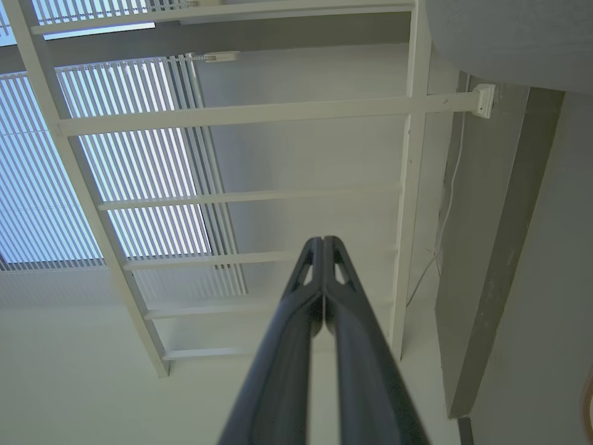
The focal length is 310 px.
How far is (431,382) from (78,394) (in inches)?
48.62

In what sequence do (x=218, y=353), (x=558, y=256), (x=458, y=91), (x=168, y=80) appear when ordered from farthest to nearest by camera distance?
1. (x=218, y=353)
2. (x=168, y=80)
3. (x=458, y=91)
4. (x=558, y=256)

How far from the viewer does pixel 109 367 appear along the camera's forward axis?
1.108 m

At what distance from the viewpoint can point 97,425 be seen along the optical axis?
1.002m

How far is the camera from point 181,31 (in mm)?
755

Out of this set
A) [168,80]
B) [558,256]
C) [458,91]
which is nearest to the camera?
[558,256]

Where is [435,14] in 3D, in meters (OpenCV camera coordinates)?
(0.137, -0.207, 0.285)

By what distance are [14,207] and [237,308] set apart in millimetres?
866

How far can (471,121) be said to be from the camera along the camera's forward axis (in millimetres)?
630

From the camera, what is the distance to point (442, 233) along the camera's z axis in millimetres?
823

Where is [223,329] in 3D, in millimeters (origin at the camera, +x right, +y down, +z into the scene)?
(-258, 383, 1091)

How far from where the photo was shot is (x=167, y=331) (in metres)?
1.121

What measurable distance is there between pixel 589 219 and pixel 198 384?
1.147 metres

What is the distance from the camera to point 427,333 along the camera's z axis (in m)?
1.065

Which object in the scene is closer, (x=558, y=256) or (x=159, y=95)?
(x=558, y=256)

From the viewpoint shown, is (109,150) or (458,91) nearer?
(458,91)

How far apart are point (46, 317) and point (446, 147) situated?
1597 millimetres

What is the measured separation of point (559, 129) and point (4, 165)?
4.955 feet

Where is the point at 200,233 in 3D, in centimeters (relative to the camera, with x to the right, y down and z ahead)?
(-33.1, 4.1, 106.5)

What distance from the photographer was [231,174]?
3.304 feet

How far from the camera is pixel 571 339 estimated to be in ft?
1.656

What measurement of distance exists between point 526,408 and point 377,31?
3.168 feet

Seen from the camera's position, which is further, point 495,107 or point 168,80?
point 168,80
